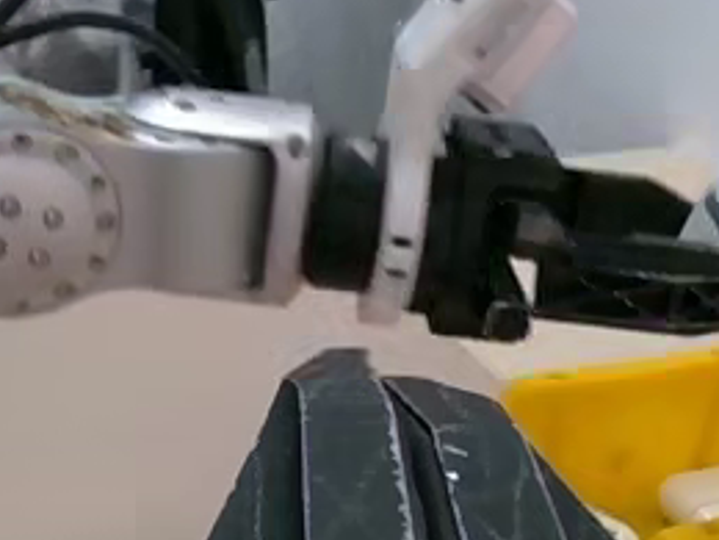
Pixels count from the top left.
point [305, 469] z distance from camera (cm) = 7.2
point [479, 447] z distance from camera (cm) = 7.6
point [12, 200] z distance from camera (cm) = 29.5
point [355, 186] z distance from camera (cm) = 32.0
